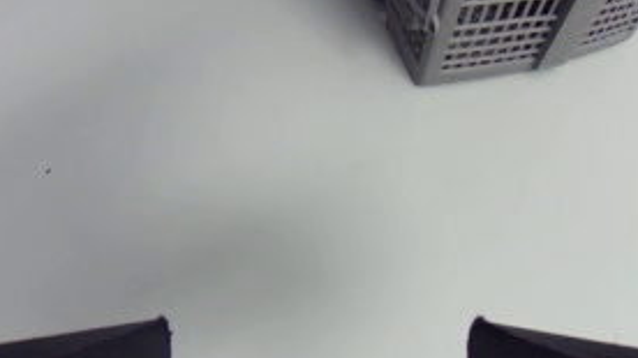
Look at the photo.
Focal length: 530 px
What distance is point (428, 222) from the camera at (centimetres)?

roughly 22.3 cm

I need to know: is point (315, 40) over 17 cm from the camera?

yep

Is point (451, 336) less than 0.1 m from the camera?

nope

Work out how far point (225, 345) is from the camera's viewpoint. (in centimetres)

roughly 20.2 cm

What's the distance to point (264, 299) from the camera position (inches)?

roughly 8.3 in

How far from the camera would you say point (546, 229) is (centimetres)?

roughly 22.0 cm

